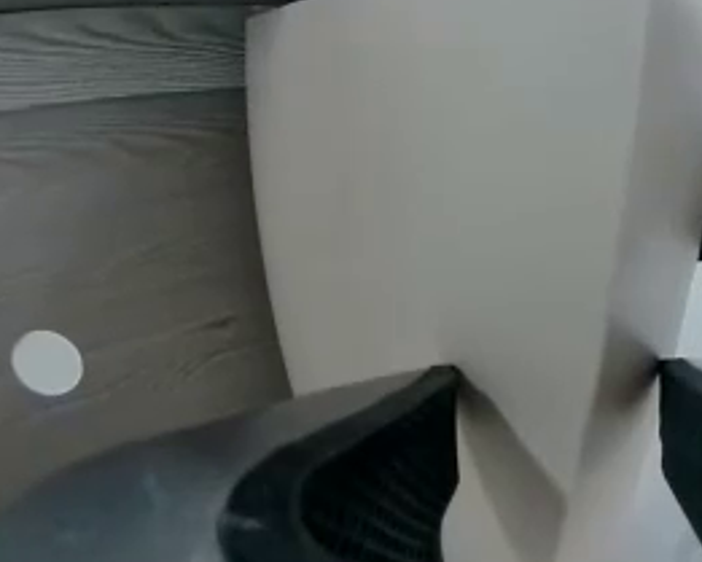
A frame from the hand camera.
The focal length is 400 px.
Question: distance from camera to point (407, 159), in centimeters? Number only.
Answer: 9.7

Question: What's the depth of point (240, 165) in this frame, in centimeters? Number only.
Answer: 30.5

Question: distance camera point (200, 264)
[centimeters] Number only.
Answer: 32.7

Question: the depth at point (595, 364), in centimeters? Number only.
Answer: 7.2

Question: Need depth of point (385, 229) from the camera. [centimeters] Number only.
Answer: 11.1

